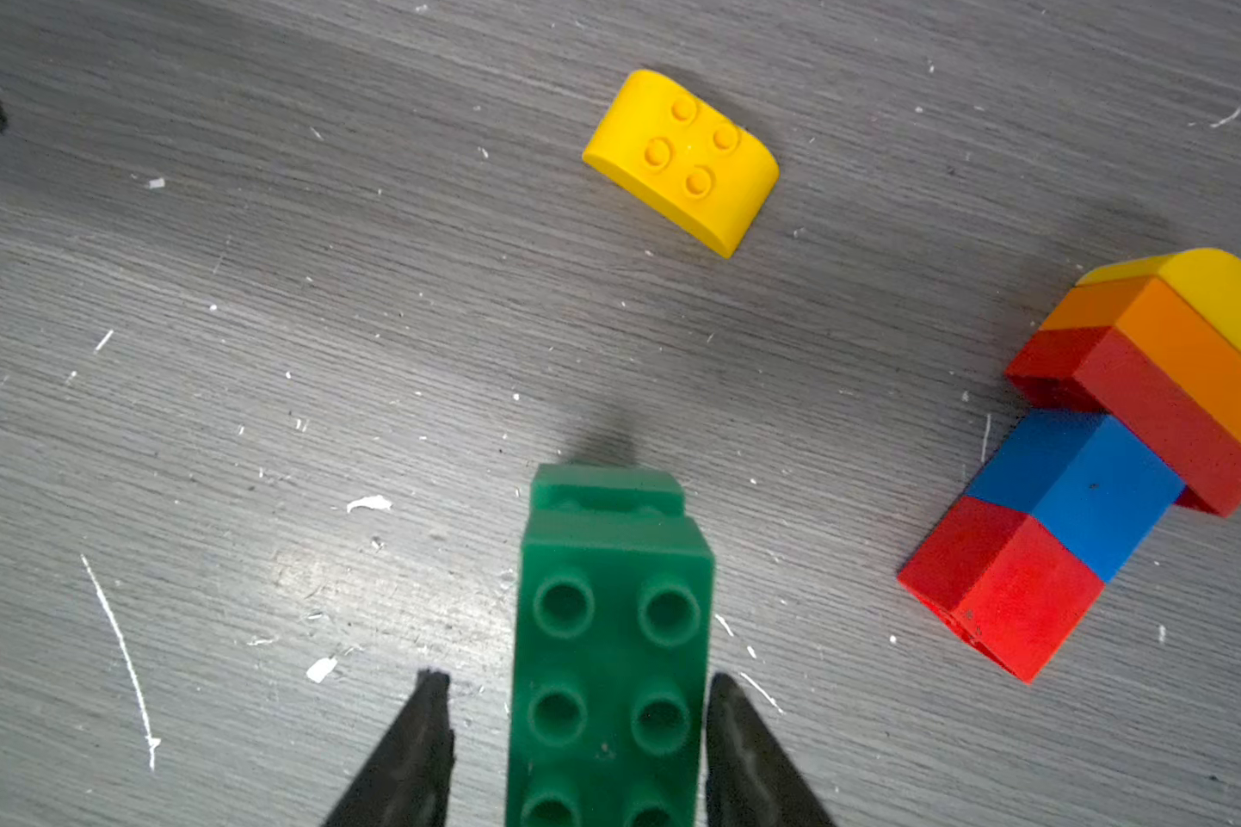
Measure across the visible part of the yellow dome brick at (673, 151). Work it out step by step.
True span ≈ 5.8 cm
Endpoints: (610, 108), (759, 210)
Span in pixels = √((759 - 610)² + (210 - 108)²) = 181 px
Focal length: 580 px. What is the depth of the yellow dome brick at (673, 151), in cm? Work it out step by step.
Depth = focal length · true span / span in pixels = 580 · 5.8 / 181 = 18.6 cm
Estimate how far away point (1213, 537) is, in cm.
20.5
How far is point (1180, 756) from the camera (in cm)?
20.7
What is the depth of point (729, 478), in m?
0.208
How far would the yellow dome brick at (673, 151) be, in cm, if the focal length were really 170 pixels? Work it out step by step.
Depth = focal length · true span / span in pixels = 170 · 5.8 / 181 = 5.4 cm
